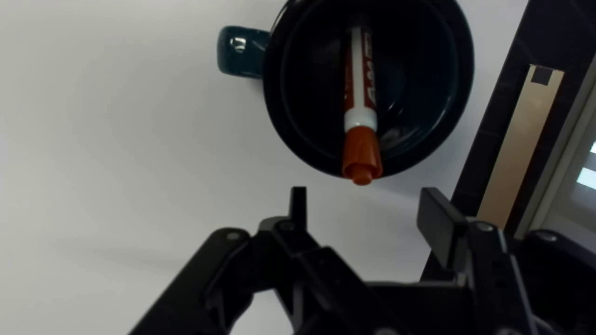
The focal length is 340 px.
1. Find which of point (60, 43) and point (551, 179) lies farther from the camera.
point (551, 179)
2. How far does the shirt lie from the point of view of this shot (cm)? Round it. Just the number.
No shirt in this image
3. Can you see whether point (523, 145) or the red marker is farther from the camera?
point (523, 145)
